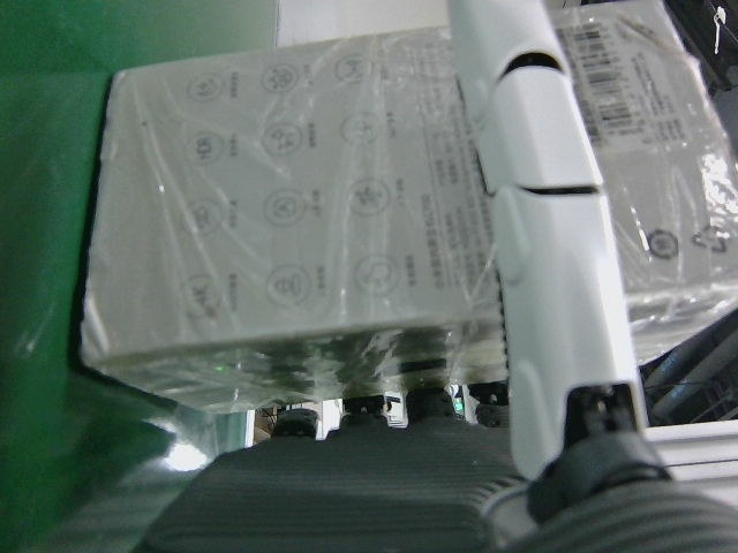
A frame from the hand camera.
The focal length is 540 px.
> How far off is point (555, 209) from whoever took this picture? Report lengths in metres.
0.081 metres
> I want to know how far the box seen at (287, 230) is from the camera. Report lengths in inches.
4.5 inches
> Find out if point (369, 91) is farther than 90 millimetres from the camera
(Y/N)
Y
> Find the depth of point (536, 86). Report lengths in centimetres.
8.9 centimetres
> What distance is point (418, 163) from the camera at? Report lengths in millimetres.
117 millimetres
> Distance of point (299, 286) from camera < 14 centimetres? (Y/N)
Y
